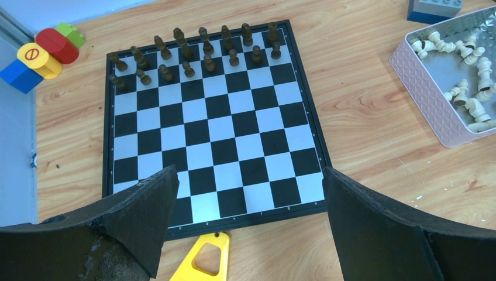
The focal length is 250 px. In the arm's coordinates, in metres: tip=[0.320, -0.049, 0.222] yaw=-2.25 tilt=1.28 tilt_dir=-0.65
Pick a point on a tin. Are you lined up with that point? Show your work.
Tin: at (427, 112)
Where the gripper would land if lowered vertically: (264, 212)
Gap right in the image ≈ 0.239 m
Gap up in the image ≈ 0.140 m
Image right, in the arm's axes = (cos(yaw), sin(yaw)) = (cos(-2.25), sin(-2.25)) = (-0.628, -0.778)
Image up, in the arm's axes = (-sin(yaw), cos(yaw)) = (0.778, -0.628)
Move = gap right * image right + gap up * image up = 0.239 * (-0.628, -0.778) + 0.140 * (0.778, -0.628) = (-0.041, -0.274) m
New position = tip + move = (0.320, -0.049) + (-0.041, -0.274) = (0.279, -0.323) m
Length of the move = sqrt((-0.041)^2 + (-0.274)^2) = 0.277 m
Lined up (within 0.02 m)? 0.277 >= 0.02, so no
